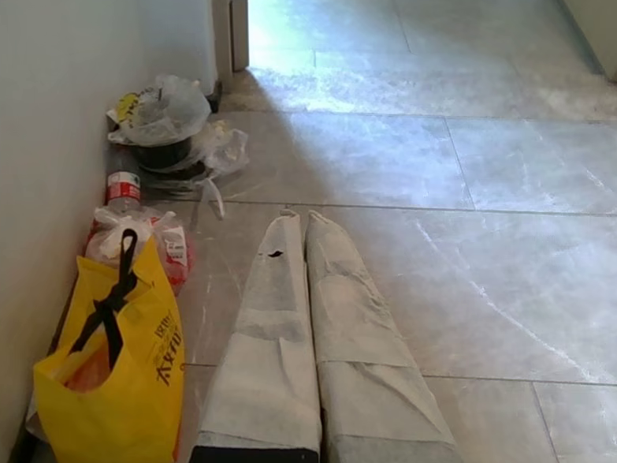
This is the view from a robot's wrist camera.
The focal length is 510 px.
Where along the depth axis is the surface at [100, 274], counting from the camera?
Estimated at 0.672 metres.
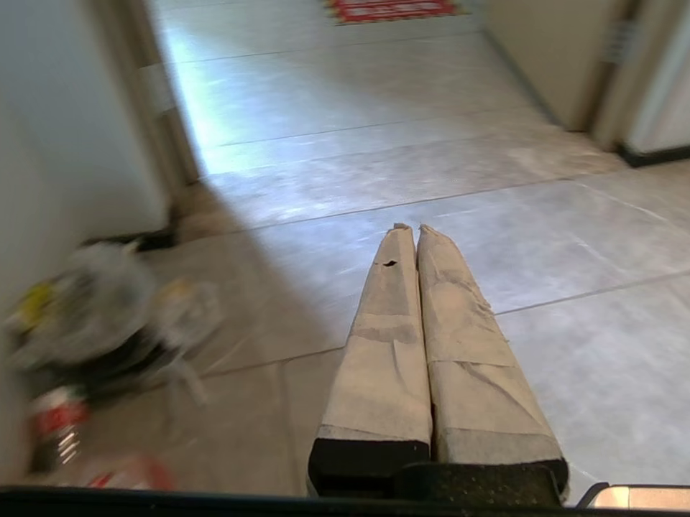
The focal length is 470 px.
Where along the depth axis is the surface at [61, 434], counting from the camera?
Estimated at 0.712 metres.
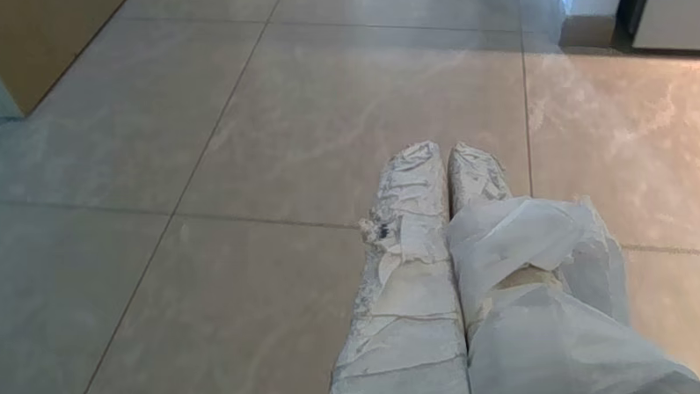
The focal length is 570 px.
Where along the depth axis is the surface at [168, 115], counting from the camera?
Estimated at 1.207 metres.
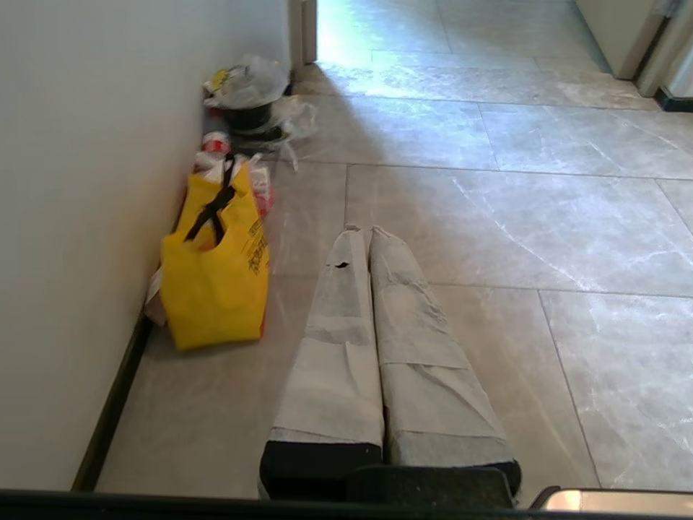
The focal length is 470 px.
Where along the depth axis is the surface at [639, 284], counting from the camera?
Estimated at 1.033 metres.
